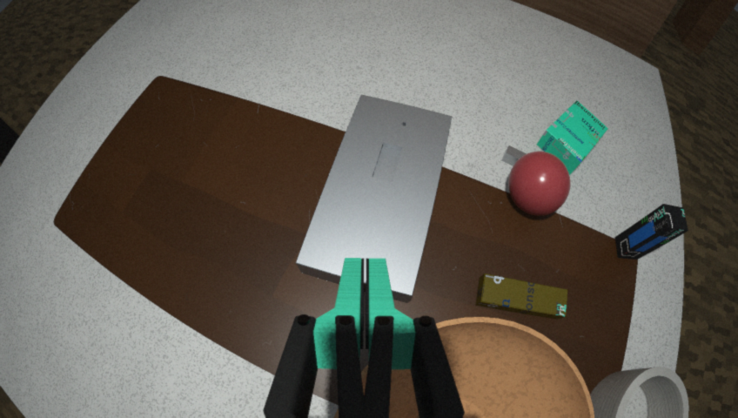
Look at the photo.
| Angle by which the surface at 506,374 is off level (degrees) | 43 |
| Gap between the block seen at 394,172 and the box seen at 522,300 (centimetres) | 5.3 |
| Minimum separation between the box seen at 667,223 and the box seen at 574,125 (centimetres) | 7.9 |
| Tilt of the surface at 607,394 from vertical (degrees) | 0 |
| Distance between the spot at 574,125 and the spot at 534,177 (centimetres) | 11.6 |
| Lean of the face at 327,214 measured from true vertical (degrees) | 90 |
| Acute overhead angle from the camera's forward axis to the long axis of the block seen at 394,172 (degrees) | 14 |
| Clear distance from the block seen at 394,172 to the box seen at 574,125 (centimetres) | 9.9 |
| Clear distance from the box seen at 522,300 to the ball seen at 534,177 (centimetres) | 5.9 |
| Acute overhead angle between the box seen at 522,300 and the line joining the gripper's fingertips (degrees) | 13 |
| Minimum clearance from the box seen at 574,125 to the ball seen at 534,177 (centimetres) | 3.3 |
